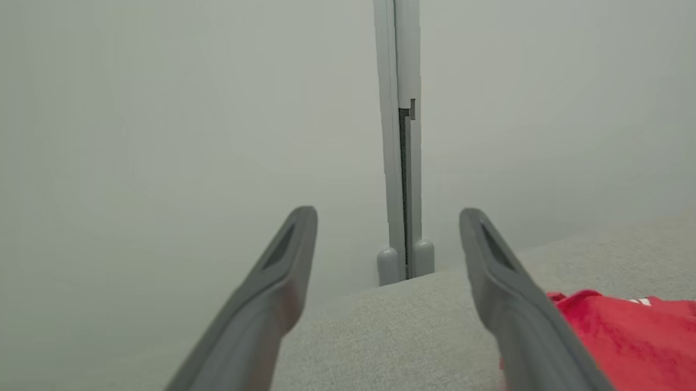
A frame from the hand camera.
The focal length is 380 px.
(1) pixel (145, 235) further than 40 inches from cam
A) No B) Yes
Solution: A)
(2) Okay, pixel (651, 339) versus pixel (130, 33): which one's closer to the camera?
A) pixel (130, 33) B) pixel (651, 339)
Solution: B)
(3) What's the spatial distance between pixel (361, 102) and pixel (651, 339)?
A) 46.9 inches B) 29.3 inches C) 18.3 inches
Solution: C)
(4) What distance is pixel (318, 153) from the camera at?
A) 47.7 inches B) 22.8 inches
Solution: B)
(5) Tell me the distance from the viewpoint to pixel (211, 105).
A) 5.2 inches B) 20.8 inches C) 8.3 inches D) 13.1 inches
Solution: B)
